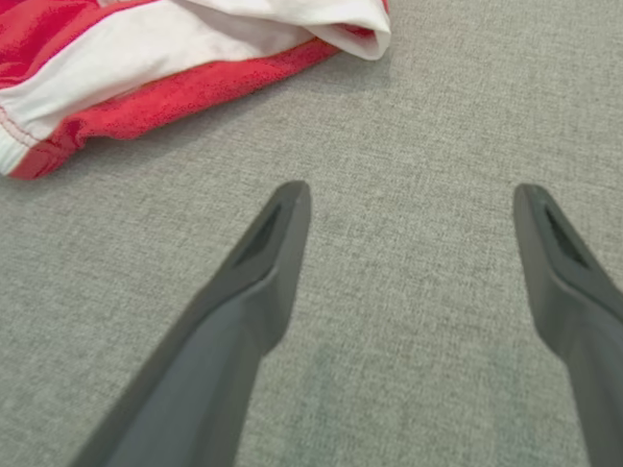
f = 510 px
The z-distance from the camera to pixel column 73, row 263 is 174 mm.
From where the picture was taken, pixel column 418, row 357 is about 143 mm away.
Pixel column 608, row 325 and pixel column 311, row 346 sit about 92 mm from each other.
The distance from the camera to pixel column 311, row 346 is 148 mm.
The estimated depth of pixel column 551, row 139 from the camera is 177 mm.
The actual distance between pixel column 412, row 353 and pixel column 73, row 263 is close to 109 mm.
